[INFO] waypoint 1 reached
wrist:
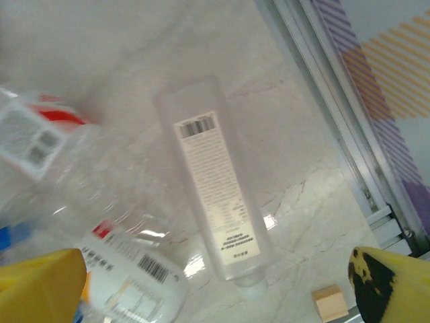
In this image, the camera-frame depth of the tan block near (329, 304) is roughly 0.283 meters.
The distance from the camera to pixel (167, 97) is 0.203 meters.
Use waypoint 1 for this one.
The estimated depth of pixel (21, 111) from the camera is 0.193 meters.
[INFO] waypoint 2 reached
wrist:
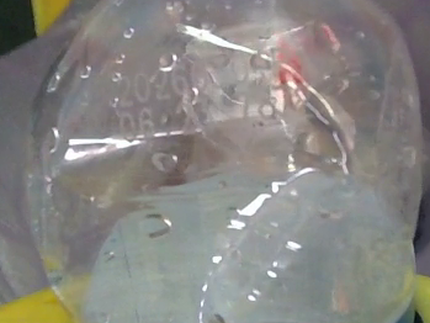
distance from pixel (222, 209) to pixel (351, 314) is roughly 0.022 meters
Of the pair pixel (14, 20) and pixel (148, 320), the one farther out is pixel (14, 20).
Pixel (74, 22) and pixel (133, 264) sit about 0.230 meters from each other.
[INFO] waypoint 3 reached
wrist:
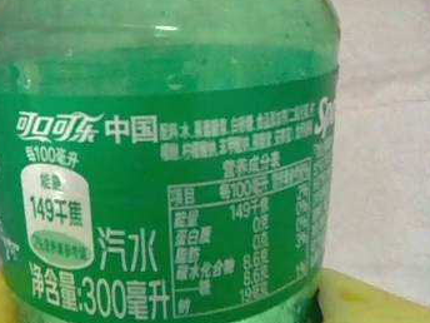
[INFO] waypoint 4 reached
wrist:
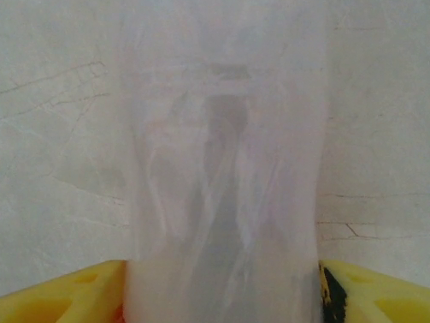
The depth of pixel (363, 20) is 0.101 meters.
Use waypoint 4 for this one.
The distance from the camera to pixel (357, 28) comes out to 0.102 meters.
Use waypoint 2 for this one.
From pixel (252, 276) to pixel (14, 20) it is 0.204 meters.
